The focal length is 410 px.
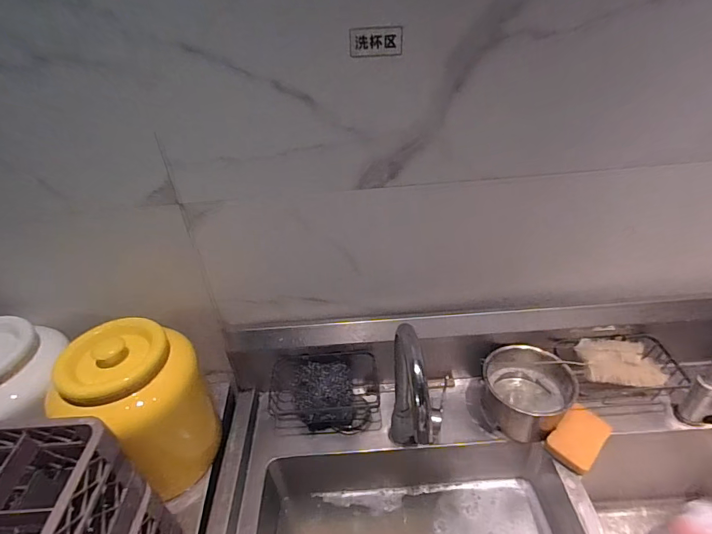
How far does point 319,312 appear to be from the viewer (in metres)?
0.780

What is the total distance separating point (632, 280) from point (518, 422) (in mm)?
363

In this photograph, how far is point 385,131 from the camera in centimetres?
61.4

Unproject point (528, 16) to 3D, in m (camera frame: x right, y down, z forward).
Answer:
(0.229, -0.333, 0.540)

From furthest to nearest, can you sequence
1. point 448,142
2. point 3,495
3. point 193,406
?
1. point 193,406
2. point 448,142
3. point 3,495

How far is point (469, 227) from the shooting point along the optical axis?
2.459 feet

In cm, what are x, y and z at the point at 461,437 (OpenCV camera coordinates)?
(19.9, 32.4, 77.0)

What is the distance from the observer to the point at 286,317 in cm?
78.4

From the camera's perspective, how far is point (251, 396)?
84.5 cm

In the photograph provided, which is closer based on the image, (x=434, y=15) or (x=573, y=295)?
(x=434, y=15)

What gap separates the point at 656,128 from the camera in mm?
678

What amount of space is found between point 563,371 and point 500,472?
0.831 feet

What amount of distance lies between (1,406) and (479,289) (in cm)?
83.7

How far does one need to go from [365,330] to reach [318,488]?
0.336 meters

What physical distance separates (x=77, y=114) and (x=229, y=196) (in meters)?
0.233

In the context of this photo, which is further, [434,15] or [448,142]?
[448,142]

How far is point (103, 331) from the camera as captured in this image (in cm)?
63.0

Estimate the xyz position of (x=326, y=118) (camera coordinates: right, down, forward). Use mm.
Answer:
(-44, -216, 593)

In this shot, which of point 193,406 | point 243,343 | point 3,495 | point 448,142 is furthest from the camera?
point 243,343

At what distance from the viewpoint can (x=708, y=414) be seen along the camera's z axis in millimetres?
736

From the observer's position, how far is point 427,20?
0.547 metres

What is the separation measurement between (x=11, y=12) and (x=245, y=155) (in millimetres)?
312

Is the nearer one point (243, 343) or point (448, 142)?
point (448, 142)
